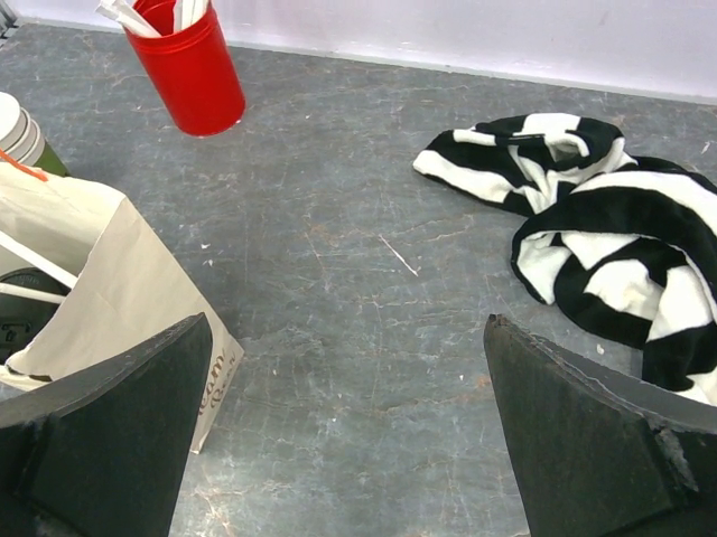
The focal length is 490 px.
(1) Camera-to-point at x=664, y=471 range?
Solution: 6 centimeters
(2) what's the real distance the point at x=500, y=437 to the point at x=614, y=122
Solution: 44 centimeters
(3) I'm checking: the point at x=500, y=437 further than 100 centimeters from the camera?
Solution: no
